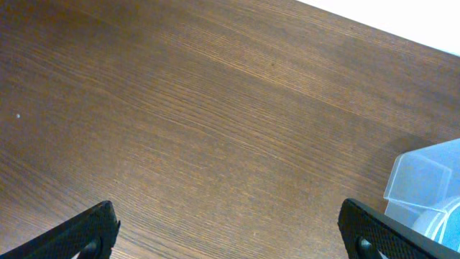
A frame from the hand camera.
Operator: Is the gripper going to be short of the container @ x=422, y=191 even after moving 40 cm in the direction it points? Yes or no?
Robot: no
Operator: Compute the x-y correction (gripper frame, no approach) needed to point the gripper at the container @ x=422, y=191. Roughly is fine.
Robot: right 25 cm, then down 14 cm
